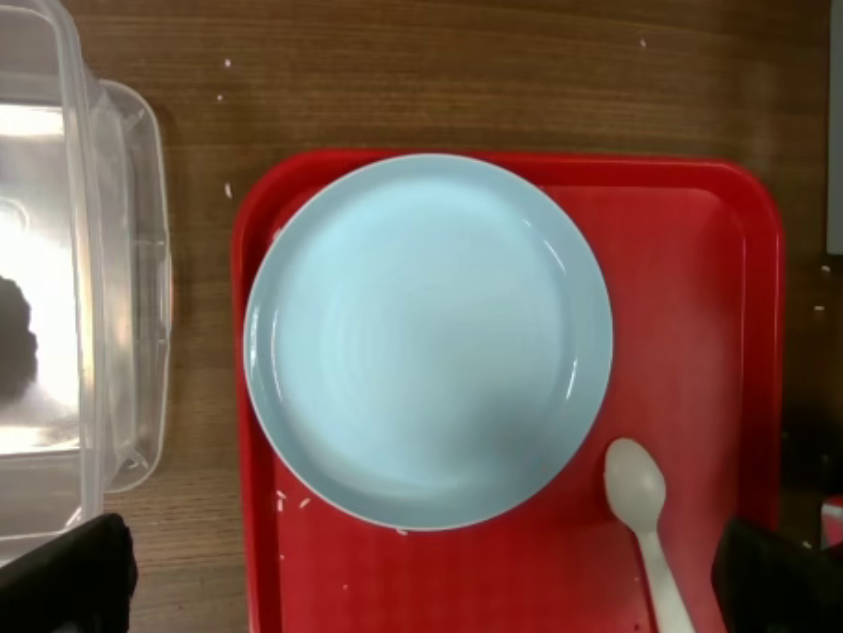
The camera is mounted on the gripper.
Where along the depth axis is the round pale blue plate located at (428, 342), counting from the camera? 12 in.
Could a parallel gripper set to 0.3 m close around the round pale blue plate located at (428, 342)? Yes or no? Yes.
